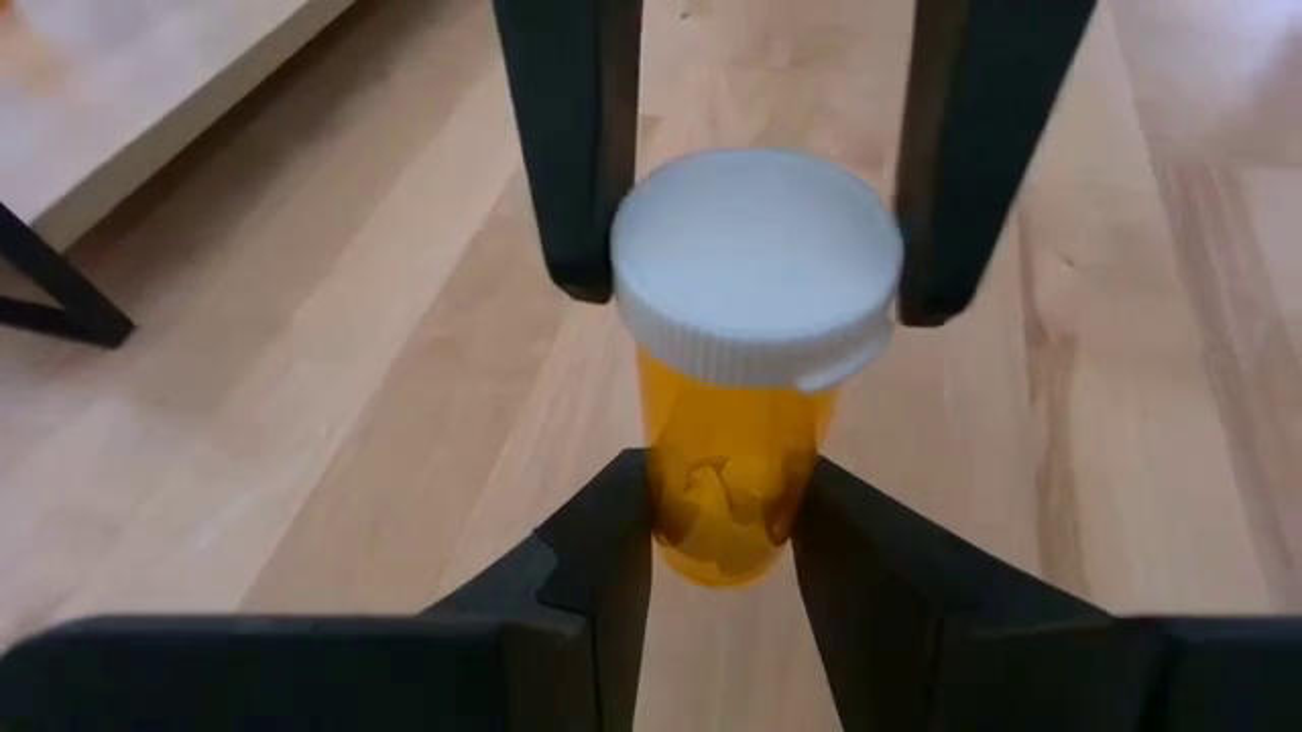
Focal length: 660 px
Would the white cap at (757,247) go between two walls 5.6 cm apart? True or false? True.
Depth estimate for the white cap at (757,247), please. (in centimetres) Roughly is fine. 6
